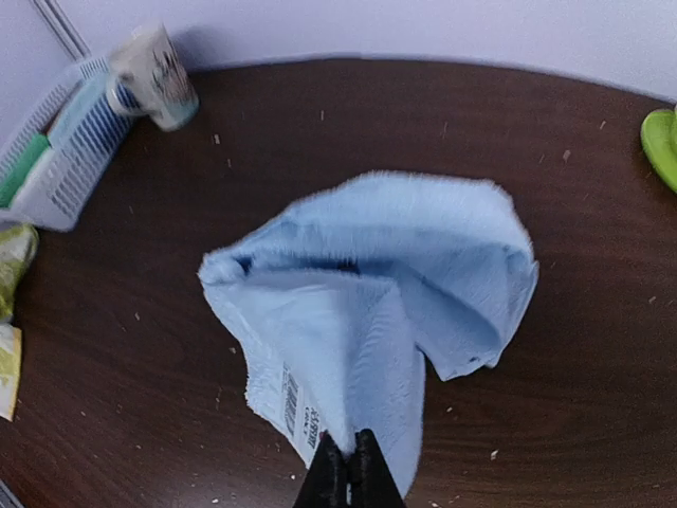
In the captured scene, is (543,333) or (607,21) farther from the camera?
(607,21)

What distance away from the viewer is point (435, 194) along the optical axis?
0.255m

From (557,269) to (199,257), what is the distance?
33.5 centimetres

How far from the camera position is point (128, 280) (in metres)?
0.345

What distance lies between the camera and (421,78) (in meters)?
0.412

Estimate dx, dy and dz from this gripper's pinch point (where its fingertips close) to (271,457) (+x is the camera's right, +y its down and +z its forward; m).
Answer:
(-0.057, 0.103, 0.148)

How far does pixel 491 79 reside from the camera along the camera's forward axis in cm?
39.3

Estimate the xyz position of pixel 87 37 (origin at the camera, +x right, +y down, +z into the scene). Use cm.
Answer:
(-49.6, -41.3, 48.2)

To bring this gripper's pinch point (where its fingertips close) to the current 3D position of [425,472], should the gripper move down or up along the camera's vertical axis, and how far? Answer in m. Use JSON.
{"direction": "down", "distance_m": 0.103}

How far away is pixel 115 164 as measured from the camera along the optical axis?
45.2 centimetres

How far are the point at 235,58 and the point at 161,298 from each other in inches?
15.73

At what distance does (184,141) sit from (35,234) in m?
0.293

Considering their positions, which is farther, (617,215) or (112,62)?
(112,62)

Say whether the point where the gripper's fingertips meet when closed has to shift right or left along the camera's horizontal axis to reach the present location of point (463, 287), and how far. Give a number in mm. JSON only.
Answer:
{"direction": "right", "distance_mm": 85}

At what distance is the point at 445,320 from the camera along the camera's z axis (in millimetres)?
251

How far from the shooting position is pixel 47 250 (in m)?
0.403

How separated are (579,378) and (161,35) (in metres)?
0.571

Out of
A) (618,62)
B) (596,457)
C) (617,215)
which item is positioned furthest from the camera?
(618,62)

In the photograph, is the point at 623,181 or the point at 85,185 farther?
the point at 85,185

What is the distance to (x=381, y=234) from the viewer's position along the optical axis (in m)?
0.261

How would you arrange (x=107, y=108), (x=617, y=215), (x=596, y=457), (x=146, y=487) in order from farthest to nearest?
(x=107, y=108), (x=617, y=215), (x=146, y=487), (x=596, y=457)

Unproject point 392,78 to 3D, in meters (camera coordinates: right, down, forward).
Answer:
(0.063, -0.221, 0.420)

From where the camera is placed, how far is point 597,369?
22.4cm

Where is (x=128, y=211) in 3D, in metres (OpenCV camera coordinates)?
(-0.272, -0.051, 0.396)

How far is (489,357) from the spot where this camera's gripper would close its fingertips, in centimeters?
18.4

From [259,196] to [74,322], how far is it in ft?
0.883

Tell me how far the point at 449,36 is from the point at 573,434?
0.460 metres
